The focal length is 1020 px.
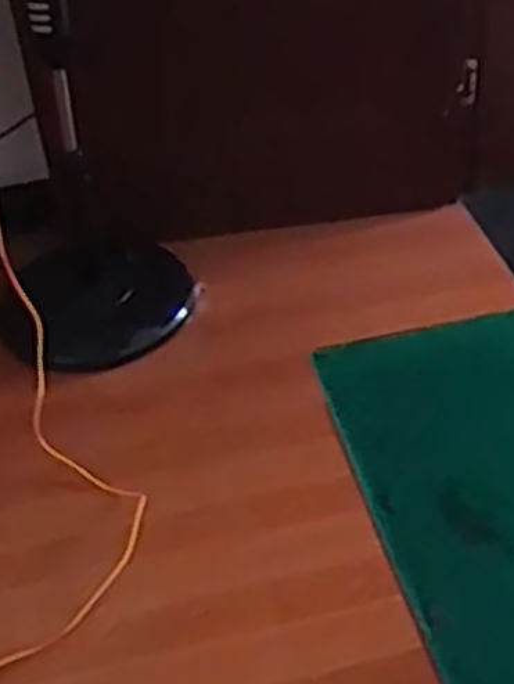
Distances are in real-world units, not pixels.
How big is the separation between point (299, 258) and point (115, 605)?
0.745 metres

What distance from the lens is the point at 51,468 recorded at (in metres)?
1.671

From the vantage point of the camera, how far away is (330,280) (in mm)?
1840

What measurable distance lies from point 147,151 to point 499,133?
2.439 ft

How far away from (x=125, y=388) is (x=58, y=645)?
1.773ft

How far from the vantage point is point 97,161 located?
1.666 metres

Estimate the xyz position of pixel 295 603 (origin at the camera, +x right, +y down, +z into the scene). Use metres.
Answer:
(0.050, 0.330, 1.323)

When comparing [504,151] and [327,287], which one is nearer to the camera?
[327,287]

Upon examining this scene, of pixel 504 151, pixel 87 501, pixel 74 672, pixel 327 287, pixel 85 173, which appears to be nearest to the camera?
pixel 74 672

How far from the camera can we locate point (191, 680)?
4.250ft

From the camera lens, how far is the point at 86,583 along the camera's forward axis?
4.582ft

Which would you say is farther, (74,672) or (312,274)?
(312,274)

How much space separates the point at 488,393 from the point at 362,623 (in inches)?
31.52

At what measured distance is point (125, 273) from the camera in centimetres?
175.8

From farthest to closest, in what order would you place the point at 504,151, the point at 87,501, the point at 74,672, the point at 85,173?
the point at 504,151
the point at 85,173
the point at 87,501
the point at 74,672

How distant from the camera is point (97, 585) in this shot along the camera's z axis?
139.1 cm

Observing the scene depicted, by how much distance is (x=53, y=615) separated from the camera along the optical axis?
4.456 feet

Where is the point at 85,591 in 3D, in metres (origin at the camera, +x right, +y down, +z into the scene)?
(-0.227, 0.329, 1.387)

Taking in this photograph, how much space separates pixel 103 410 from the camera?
177.6cm

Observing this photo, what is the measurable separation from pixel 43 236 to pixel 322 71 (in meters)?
0.659

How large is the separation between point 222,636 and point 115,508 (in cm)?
25.0

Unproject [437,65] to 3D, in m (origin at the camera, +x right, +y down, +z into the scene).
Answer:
(0.359, -0.551, 1.985)
